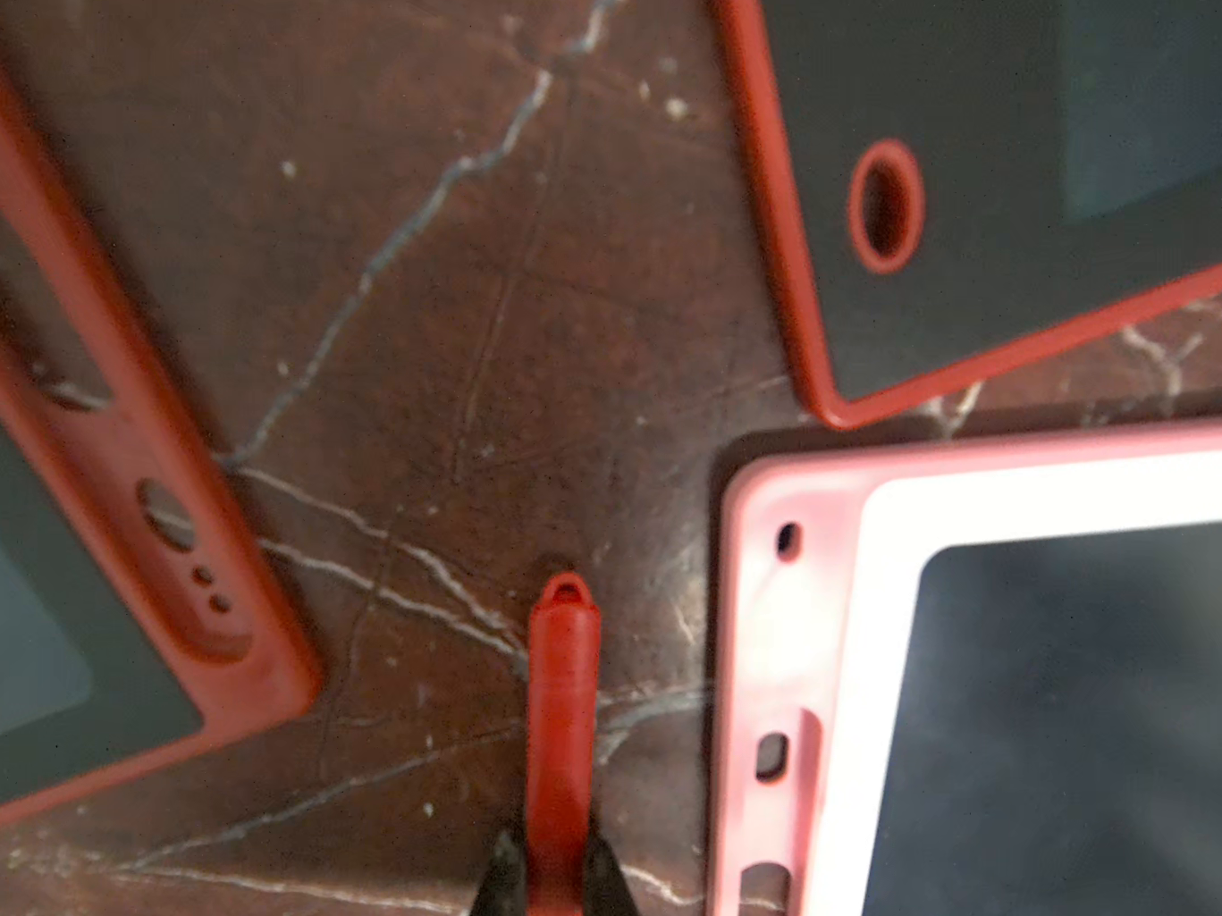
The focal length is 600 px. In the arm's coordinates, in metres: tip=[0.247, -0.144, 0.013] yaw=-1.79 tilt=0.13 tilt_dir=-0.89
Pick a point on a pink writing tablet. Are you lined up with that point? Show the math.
Pink writing tablet: pixel (790, 641)
Where the gripper would land: (552, 863)
Offset right in the image ≈ 0.031 m
Offset up in the image ≈ 0.039 m
Image right, in the arm's axes = (cos(yaw), sin(yaw)) = (cos(-1.79), sin(-1.79)) = (-0.217, -0.976)
Image up, in the arm's axes = (-sin(yaw), cos(yaw)) = (0.976, -0.217)
Move = offset right × image right + offset up × image up = 0.031 × (-0.217, -0.976) + 0.039 × (0.976, -0.217) = (0.031, -0.039) m
New position = tip + move = (0.247, -0.144) + (0.031, -0.039) = (0.278, -0.183) m
Distance to move = √(0.031² + (-0.039)²) = 0.050 m
Lined up (within 0.02 m)? 0.050 ≥ 0.02, so no
